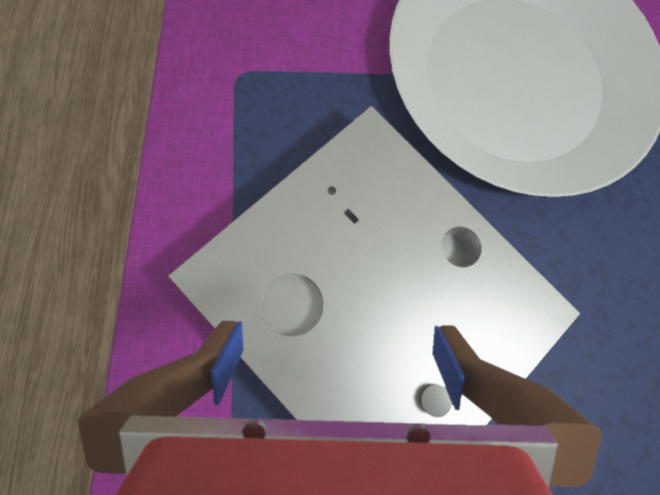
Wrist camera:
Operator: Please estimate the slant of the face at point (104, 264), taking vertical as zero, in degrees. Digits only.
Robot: 90
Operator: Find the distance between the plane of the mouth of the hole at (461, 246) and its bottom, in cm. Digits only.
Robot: 2.3
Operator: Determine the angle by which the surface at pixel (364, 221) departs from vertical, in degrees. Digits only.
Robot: 89
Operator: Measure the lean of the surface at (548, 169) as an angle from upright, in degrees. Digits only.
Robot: 58
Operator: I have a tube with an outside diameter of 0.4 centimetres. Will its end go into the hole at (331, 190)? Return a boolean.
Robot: True
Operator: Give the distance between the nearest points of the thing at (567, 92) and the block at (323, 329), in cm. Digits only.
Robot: 1.9
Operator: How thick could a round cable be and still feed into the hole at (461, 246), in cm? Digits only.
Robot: 2.8
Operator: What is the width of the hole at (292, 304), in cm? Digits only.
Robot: 3.9
